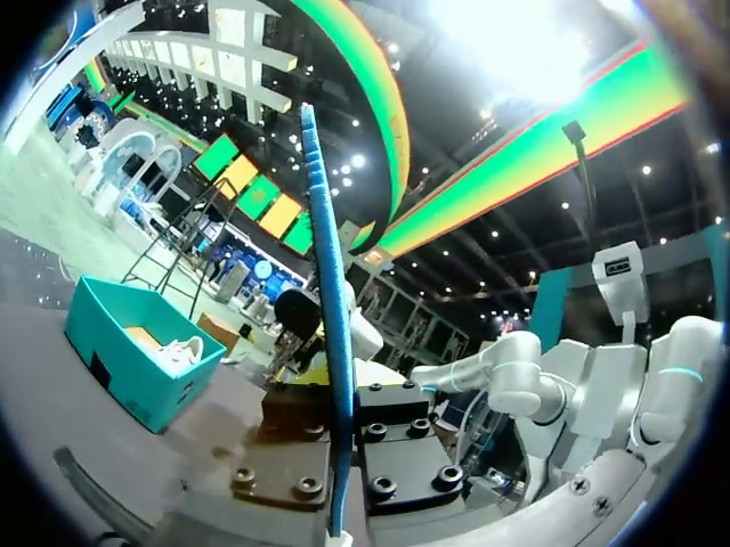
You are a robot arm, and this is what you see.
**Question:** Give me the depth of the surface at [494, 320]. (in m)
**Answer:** About 7.18 m

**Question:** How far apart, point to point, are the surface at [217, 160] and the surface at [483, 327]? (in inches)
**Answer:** About 394 in

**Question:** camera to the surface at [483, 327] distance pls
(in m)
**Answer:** About 7.39 m

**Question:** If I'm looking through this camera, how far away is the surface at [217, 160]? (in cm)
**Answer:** About 559 cm

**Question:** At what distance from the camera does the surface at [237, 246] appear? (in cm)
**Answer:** About 657 cm

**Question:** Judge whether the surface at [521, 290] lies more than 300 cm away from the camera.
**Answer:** Yes

